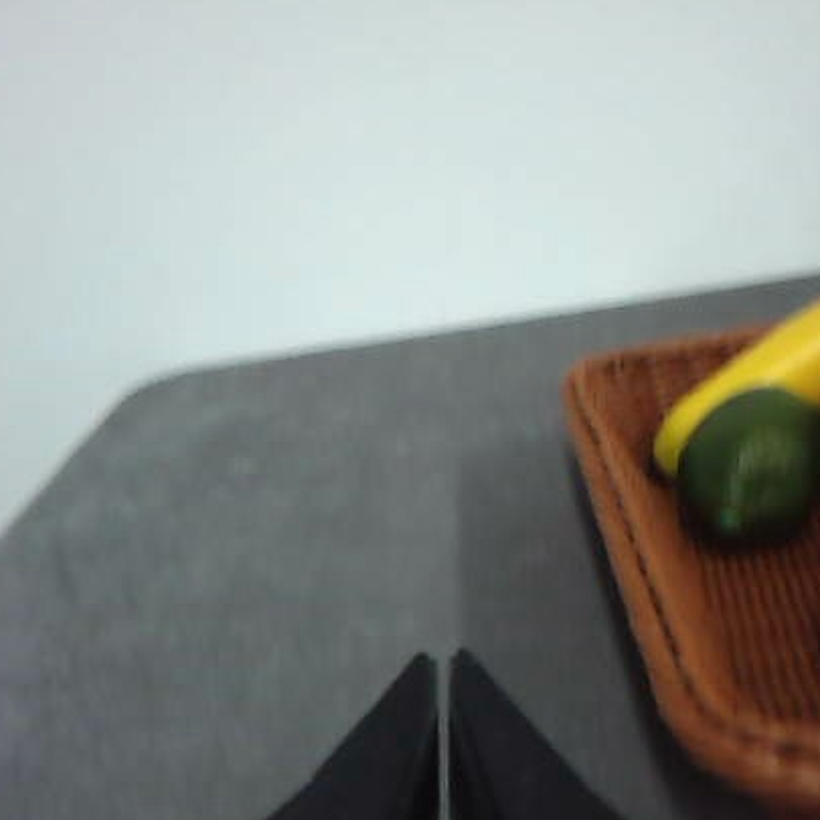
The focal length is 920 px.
Verify: width of the green fruit > 9 cm?
Options: No | Yes
No

Length of the straight line joining the green fruit @ (750,468) and the wicker basket @ (727,624)?
Options: 20.6 cm | 6.0 cm | 11.1 cm
6.0 cm

Looking at this photo, what's the depth of the wicker basket?
Options: 33.9 cm | 20.2 cm | 12.0 cm
33.9 cm

